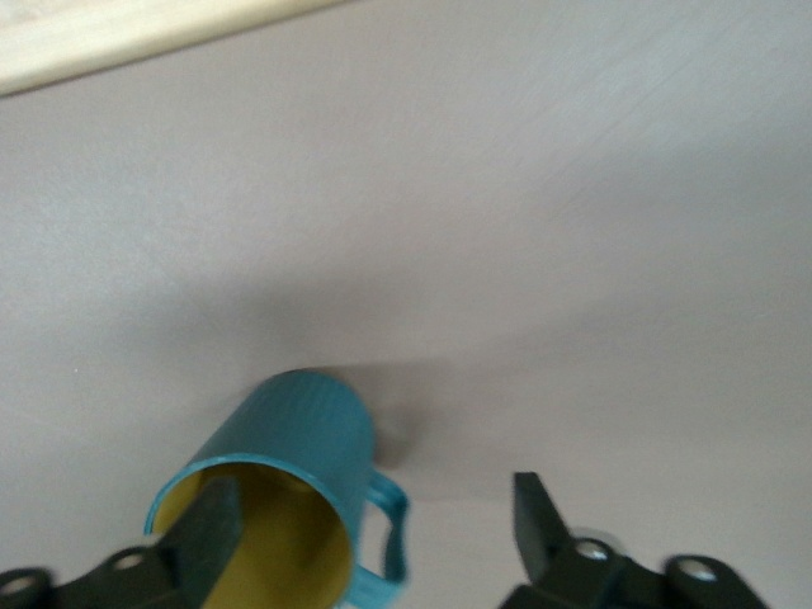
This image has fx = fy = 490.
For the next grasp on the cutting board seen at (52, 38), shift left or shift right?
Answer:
That's left.
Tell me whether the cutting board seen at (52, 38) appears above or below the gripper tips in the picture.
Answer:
The cutting board seen at (52, 38) appears above the gripper tips in the picture.
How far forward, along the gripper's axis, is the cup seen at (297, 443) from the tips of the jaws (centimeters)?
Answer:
It's 3.3 centimeters.
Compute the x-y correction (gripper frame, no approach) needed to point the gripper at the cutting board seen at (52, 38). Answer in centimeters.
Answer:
It's 15.7 centimeters to the left and 17.7 centimeters up.
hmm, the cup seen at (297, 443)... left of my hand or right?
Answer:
Pretty sure it's left.
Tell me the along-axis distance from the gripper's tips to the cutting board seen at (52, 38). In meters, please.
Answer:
Close to 0.089 meters.
